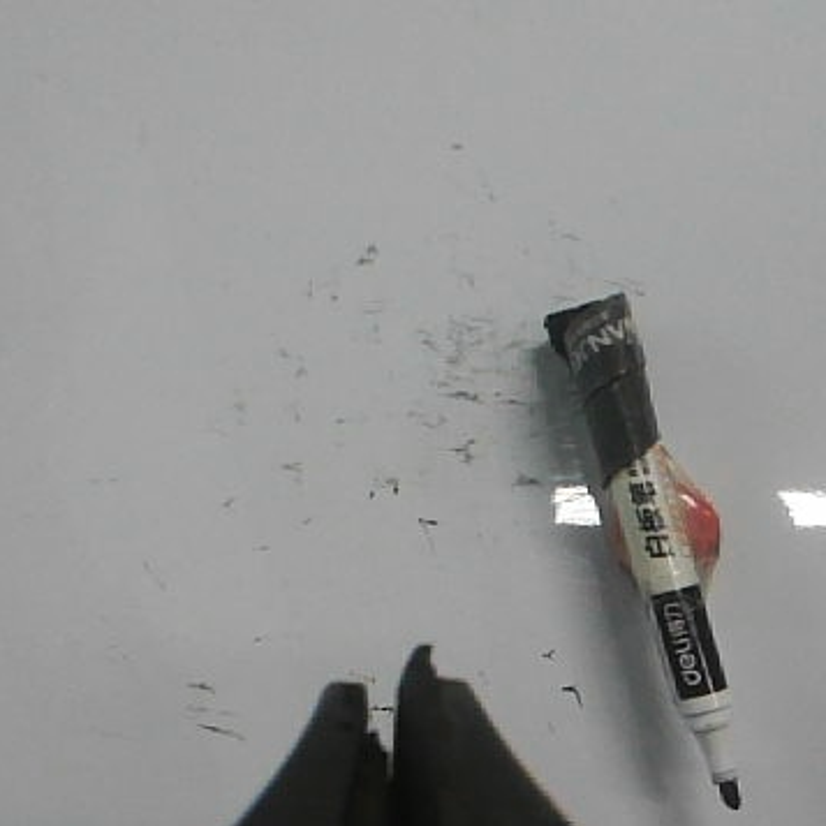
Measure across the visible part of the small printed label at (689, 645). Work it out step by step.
True span ≈ 2.7 cm
Opposite edges: (673, 590), (703, 694)
Span in pixels = √((703 - 673)² + (694 - 590)²) = 108 px
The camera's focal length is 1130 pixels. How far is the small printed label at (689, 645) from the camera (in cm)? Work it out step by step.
Distance = focal length · true span / span in pixels = 1130 · 2.7 / 108 = 28.2 cm
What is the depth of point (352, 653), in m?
0.323
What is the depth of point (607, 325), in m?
0.294
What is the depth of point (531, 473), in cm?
32.4
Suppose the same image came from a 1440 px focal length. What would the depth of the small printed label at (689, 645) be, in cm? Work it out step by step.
Distance = focal length · true span / span in pixels = 1440 · 2.7 / 108 = 36.0 cm
